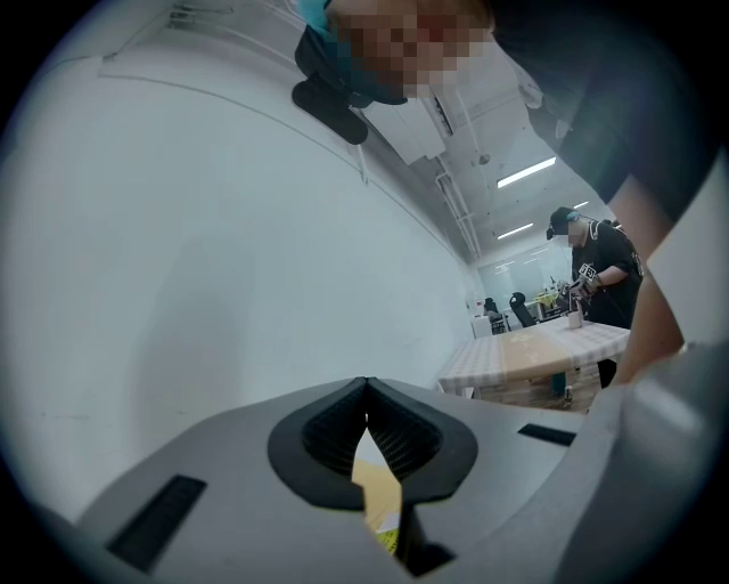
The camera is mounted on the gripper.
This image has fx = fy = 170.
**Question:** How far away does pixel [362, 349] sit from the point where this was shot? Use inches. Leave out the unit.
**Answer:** 24.6

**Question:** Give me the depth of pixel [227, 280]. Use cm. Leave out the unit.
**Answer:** 35.1

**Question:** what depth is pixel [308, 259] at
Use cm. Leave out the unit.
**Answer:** 55.7

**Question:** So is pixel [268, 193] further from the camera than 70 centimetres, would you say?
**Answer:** No.

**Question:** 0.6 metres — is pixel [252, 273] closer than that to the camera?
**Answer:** Yes.

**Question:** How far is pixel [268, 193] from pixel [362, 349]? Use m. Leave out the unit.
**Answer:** 0.653

